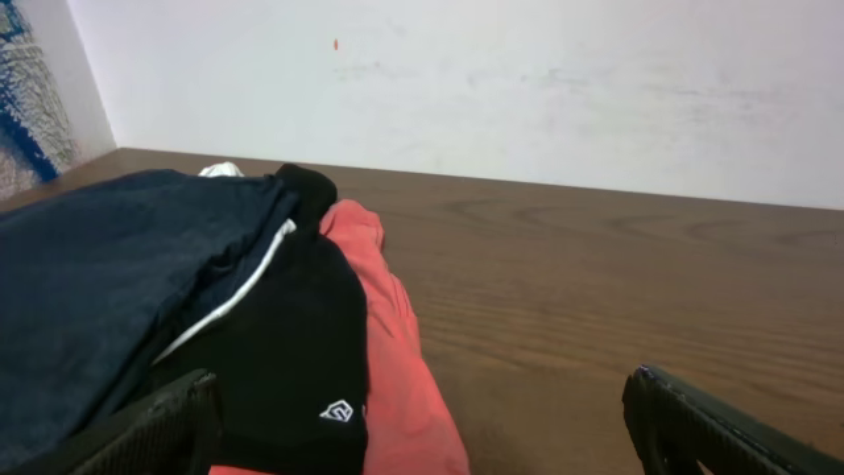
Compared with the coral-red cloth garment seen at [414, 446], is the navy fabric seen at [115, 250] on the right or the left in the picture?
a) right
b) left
b) left
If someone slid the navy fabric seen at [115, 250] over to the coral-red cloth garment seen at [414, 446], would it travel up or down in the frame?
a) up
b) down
b) down
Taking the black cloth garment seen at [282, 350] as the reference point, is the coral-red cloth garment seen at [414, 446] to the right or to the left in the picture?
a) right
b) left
a) right
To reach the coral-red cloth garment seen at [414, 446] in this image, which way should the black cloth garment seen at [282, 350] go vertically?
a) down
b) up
a) down
